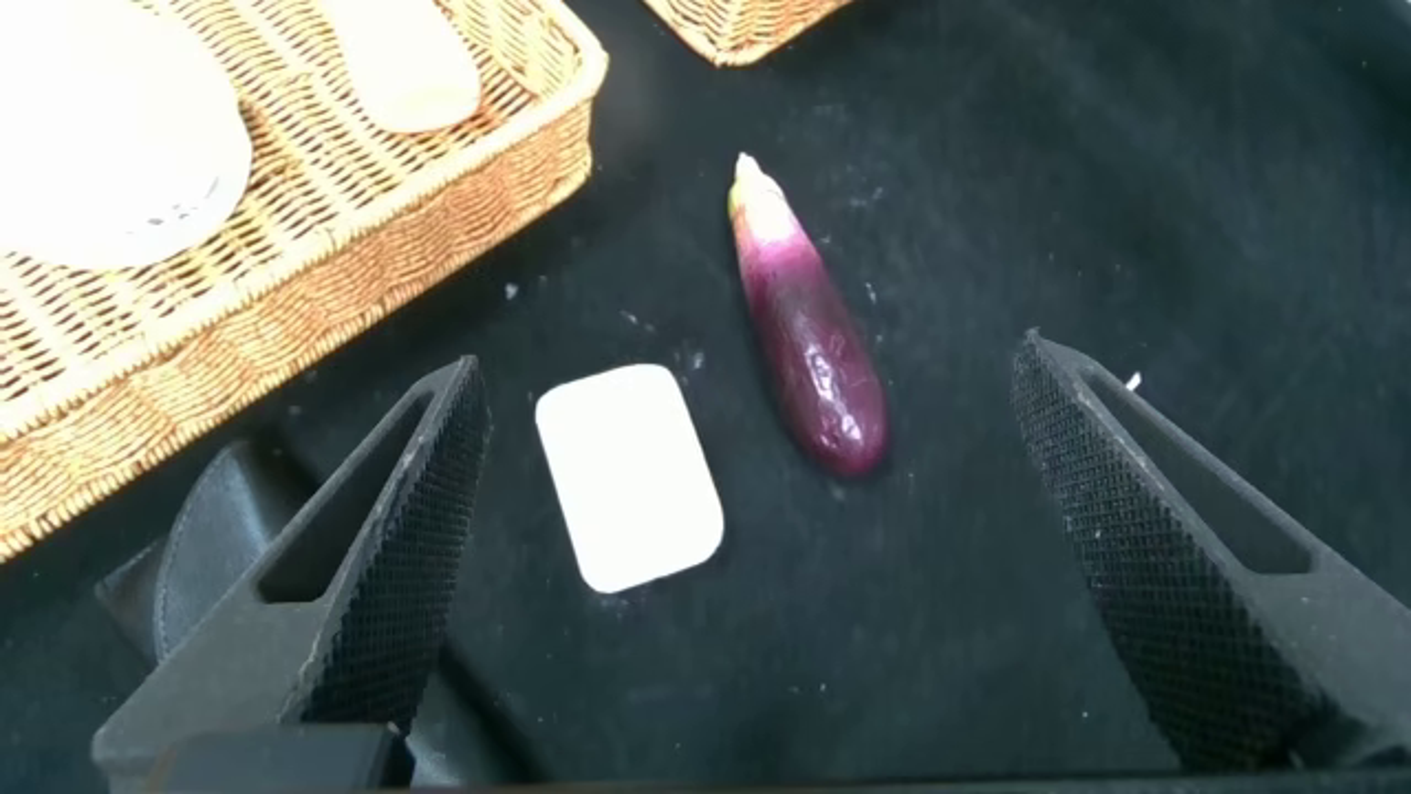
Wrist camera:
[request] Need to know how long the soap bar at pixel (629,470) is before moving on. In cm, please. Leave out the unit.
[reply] 8.5
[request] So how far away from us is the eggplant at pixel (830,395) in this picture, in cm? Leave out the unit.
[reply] 29.9
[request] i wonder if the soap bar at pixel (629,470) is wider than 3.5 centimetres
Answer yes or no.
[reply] yes
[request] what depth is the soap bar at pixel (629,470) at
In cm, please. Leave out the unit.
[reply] 28.2
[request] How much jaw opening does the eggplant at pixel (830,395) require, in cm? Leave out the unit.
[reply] 4.0
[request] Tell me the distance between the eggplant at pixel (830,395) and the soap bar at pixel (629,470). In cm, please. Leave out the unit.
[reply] 8.9
